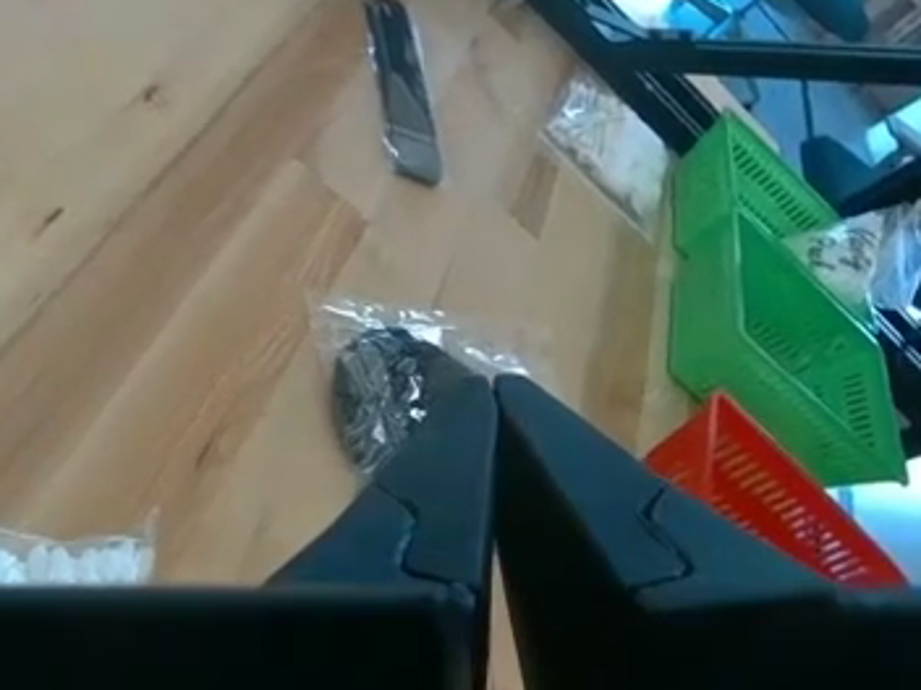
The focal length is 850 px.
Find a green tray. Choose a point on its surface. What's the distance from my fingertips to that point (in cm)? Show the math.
Where the fingertips would meet: at (502, 415), depth ≈ 11.0 cm
Green tray: at (736, 301), depth ≈ 44.9 cm
Forward = object depth - fingertip depth = 44.9 - 11.0 = 33.9 cm
Right of the fingertips ≈ 15.5 cm
Down from the fingertips ≈ -0.1 cm
Distance = √(forward² + right² + down²) = √(33.9² + 15.5² + (-0.1)²) = 37.3 cm
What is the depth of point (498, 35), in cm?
54.8
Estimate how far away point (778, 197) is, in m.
0.622
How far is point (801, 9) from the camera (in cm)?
326.3
